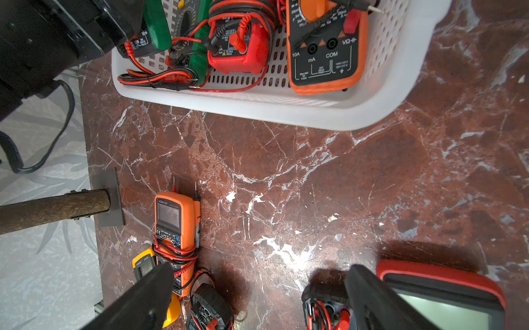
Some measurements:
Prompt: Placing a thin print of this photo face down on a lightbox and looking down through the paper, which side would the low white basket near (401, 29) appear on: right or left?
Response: left

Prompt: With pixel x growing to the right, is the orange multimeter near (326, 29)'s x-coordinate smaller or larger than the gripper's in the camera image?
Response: larger

